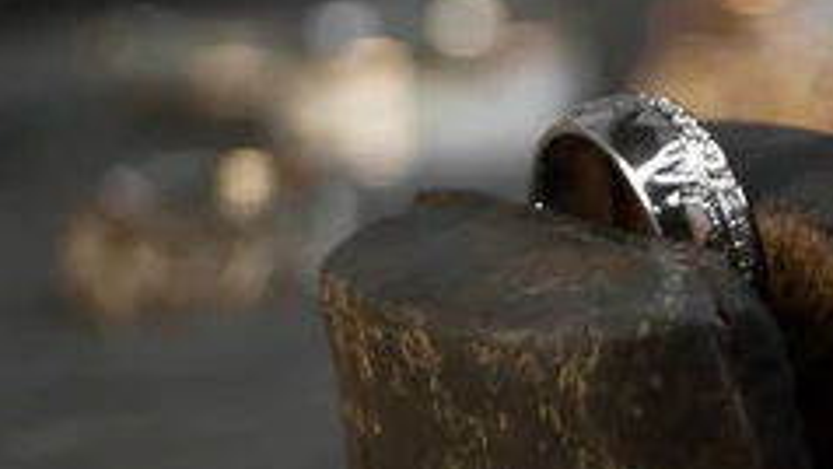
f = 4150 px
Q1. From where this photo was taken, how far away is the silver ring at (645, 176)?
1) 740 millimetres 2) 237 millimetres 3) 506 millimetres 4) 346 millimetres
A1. 4

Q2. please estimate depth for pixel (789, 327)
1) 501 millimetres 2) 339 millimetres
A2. 2

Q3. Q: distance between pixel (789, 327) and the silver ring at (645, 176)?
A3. 19 millimetres.

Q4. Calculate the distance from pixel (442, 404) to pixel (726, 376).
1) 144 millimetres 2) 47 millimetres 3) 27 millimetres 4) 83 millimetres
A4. 3

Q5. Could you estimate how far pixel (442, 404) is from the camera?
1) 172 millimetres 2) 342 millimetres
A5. 2

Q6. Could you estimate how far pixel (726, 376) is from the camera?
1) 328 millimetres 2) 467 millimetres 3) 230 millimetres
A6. 1

